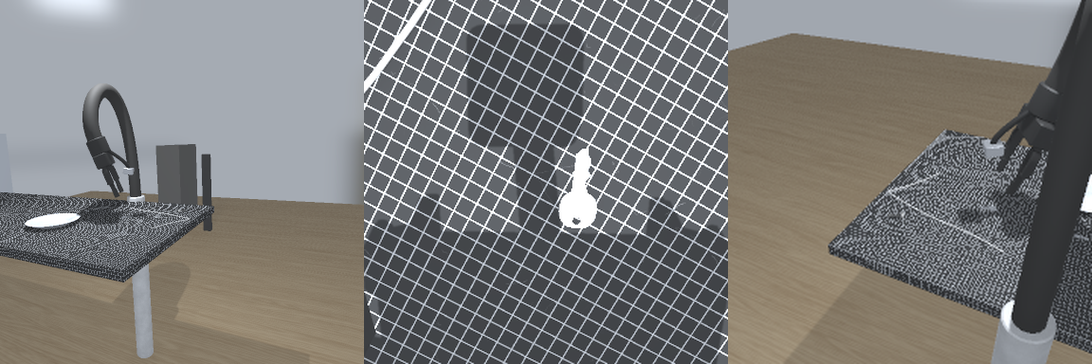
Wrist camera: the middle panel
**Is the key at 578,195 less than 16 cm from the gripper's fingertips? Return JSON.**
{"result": true}

